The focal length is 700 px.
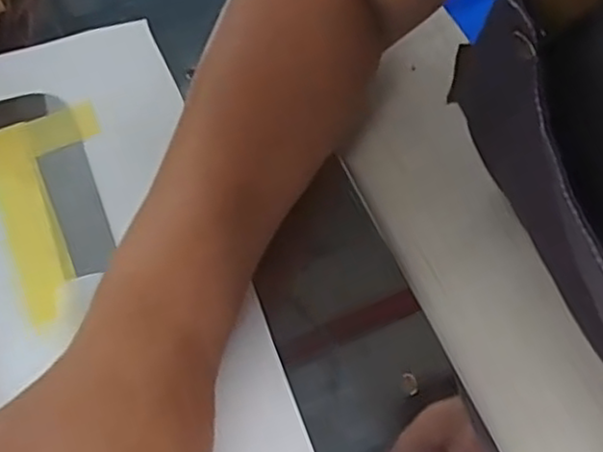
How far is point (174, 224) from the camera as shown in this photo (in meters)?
0.28

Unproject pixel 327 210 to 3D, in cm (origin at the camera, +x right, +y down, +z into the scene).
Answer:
(1.6, -1.0, 41.7)

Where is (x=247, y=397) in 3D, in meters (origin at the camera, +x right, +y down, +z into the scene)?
(-0.024, 0.077, 0.324)

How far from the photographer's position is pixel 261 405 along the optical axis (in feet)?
1.06

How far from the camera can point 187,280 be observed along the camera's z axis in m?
0.27

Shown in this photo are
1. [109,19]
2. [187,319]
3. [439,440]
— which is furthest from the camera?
[439,440]

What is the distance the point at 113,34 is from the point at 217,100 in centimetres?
14.0

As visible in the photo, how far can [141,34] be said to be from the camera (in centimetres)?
41.4

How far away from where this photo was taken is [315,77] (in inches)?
12.26

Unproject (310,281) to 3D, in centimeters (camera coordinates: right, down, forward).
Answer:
(0.6, 3.2, 42.1)

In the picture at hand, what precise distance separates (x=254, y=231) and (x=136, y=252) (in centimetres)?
4.8

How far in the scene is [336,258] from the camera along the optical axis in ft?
1.39

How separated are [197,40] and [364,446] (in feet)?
1.15

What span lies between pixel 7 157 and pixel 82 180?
4.0 cm

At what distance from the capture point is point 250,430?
319 millimetres

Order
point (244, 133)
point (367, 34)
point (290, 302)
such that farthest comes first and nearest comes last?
point (290, 302)
point (367, 34)
point (244, 133)

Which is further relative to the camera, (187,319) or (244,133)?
(244,133)

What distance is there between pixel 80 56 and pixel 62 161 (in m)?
0.07

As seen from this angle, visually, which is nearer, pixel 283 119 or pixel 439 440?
pixel 283 119

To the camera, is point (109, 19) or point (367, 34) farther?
point (109, 19)

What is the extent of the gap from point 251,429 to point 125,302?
0.297 feet

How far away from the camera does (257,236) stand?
0.30m

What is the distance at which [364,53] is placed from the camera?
34.2 cm
